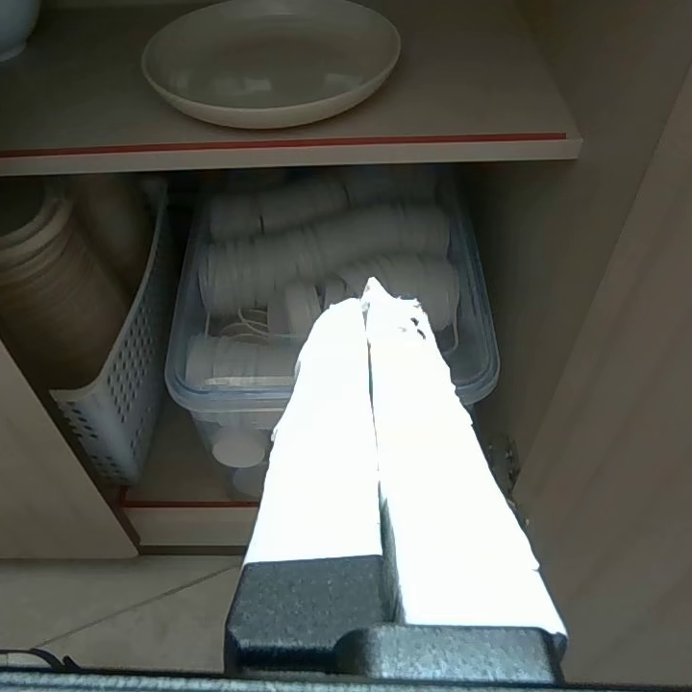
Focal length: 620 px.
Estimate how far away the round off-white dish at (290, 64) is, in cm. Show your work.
Physical size: about 19.6 cm
Opposite edges: (142, 64), (395, 64)
Apparent size = 395 - 142 = 253 px
Distance from the camera = focal length * physical size / apparent size = 620 * 19.6 / 253 = 48.0 cm
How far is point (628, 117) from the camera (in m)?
0.35
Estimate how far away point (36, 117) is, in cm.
47.6
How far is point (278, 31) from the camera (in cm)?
54.3
